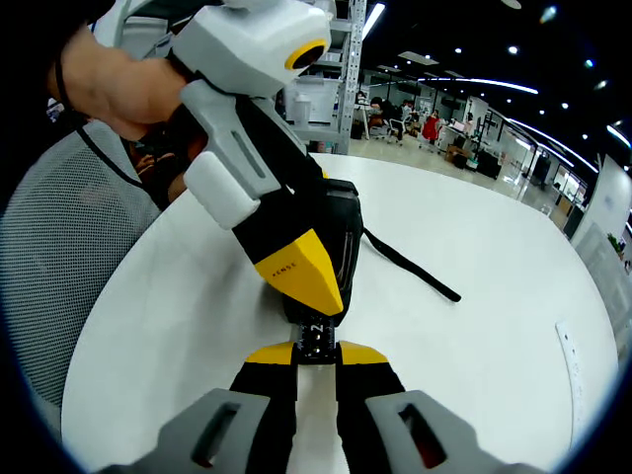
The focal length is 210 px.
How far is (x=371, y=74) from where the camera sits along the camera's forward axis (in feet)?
13.176

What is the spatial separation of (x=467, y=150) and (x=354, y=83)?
438.0 cm

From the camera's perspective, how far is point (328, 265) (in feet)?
0.346

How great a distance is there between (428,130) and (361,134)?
5.620 feet

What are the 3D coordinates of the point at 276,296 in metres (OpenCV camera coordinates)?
(-0.035, 0.043, 0.167)

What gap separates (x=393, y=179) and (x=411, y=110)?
5.132m

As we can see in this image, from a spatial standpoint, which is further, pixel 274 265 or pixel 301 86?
pixel 301 86

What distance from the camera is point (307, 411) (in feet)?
0.329

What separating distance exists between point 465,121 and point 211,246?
5.694 metres

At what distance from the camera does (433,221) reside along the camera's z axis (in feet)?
0.915

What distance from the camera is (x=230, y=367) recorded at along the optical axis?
0.116 meters

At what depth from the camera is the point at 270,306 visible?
6.25 inches

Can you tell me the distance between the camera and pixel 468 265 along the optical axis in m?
0.213

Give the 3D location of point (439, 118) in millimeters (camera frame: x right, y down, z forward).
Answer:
(2842, -2981, 3676)

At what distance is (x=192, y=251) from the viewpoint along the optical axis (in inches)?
7.67

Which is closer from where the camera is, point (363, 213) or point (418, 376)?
point (418, 376)

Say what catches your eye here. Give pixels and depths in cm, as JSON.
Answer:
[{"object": "tape measure", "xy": [341, 222], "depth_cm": 11.6}, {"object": "small metal hook", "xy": [314, 339], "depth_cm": 11.8}]

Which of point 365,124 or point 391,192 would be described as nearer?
point 391,192
